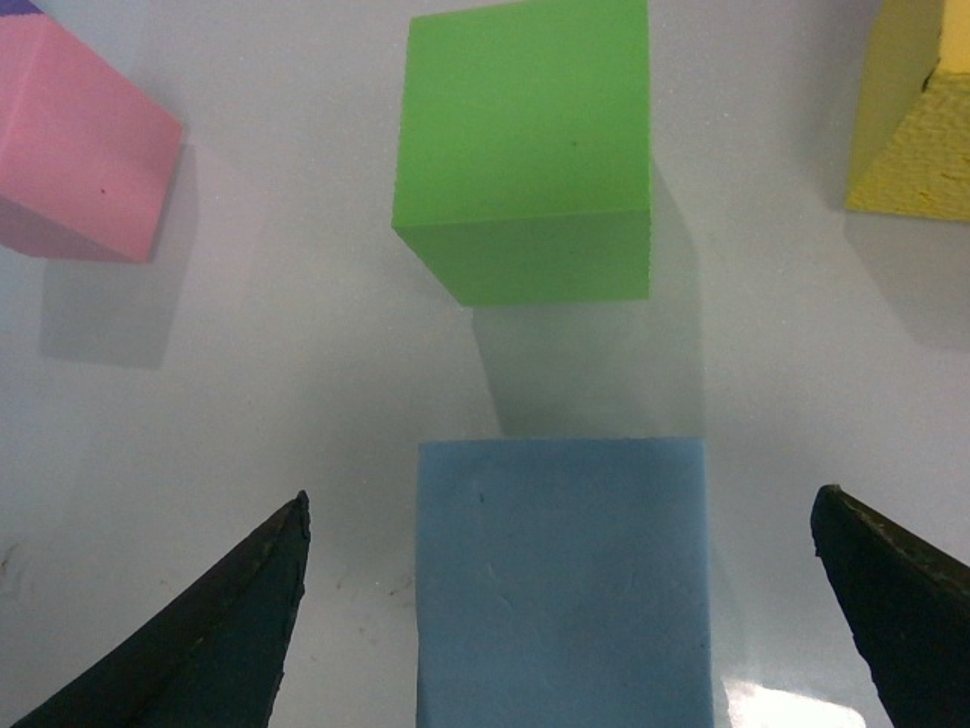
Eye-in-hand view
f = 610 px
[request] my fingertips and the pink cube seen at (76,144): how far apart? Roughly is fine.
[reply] Approximately 207 mm.
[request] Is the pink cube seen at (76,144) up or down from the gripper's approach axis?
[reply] You'd move up.
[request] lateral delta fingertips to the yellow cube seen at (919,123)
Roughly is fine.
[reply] Just about 93 mm right.
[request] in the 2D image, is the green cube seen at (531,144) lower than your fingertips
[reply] No.
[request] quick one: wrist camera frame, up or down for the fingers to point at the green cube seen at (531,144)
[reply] Go up.
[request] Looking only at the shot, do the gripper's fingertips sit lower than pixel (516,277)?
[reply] Yes.
